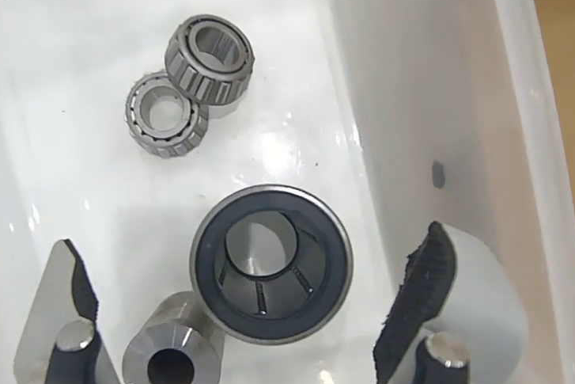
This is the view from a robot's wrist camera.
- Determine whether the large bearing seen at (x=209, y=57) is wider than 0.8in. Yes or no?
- yes
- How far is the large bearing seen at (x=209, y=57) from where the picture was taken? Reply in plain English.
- Along the camera's viewing axis, the large bearing seen at (x=209, y=57) is 6.0in out.
